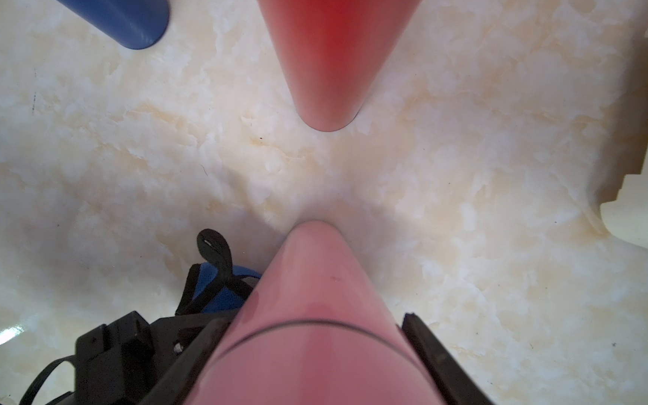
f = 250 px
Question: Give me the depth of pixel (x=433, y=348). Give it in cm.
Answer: 9.0 cm

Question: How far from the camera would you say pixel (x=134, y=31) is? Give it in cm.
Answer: 22.0 cm

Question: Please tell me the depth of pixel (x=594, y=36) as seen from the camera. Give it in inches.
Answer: 10.0 in

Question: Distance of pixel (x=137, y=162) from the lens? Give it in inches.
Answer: 9.8 in

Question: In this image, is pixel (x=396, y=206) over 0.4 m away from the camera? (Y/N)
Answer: N

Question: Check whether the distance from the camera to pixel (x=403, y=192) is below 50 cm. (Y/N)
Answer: Y

